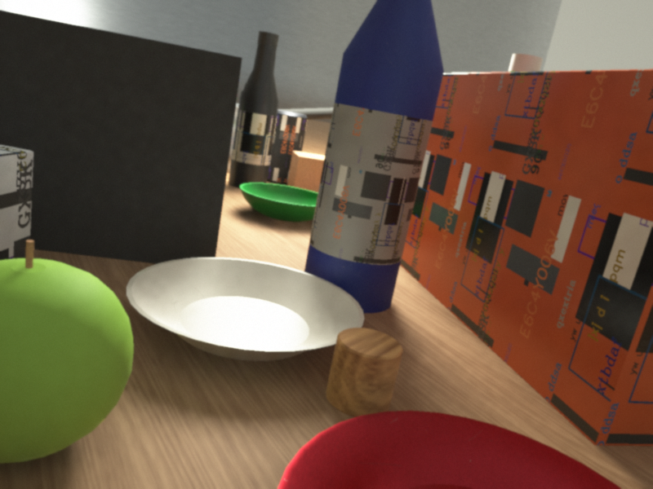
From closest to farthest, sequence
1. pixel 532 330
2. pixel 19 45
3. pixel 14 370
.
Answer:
pixel 14 370, pixel 532 330, pixel 19 45

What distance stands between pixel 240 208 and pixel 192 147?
27.7 centimetres

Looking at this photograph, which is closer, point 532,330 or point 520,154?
point 532,330

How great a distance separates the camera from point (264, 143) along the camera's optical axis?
0.81m

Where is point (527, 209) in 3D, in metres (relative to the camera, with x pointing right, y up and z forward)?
(0.137, 0.024, 0.363)

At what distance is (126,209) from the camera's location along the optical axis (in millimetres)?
417

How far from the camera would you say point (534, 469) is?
0.23 meters

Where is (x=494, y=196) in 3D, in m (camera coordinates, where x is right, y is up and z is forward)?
(0.127, 0.036, 0.404)

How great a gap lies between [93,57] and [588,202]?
34.6cm

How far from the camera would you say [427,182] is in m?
0.52

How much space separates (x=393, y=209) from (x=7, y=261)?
0.842ft

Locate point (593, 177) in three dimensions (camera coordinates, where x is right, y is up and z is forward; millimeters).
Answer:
(154, 39, 308)

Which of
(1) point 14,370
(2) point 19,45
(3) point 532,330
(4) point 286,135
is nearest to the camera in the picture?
(1) point 14,370

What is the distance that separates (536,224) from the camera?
0.35 meters

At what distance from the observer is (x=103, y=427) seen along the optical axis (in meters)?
0.23

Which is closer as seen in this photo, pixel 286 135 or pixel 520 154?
pixel 520 154

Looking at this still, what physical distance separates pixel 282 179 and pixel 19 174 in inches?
23.89

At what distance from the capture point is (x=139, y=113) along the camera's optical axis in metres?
0.40

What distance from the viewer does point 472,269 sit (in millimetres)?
423

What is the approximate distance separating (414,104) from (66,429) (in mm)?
290

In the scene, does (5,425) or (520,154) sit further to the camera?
(520,154)

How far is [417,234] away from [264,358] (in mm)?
267

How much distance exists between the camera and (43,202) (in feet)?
1.33
